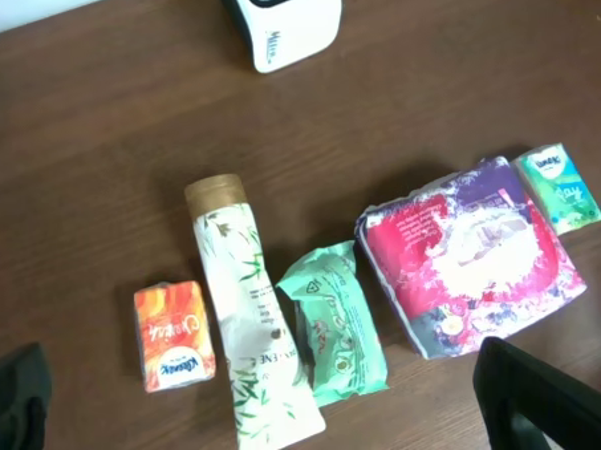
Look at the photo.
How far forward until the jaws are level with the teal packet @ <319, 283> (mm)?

192

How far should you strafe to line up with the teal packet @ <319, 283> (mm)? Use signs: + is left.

-40

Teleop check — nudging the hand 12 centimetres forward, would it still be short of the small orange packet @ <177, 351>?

Yes.

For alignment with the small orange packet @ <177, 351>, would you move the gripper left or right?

left

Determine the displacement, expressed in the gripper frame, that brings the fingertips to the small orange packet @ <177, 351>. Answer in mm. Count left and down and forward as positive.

(67, 168, 178)

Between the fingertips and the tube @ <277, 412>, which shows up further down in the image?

The tube @ <277, 412>.

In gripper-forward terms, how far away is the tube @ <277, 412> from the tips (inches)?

6

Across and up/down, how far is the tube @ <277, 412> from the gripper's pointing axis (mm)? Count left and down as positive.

(-10, 192)

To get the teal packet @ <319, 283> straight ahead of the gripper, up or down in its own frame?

down

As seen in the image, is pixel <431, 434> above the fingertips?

No.

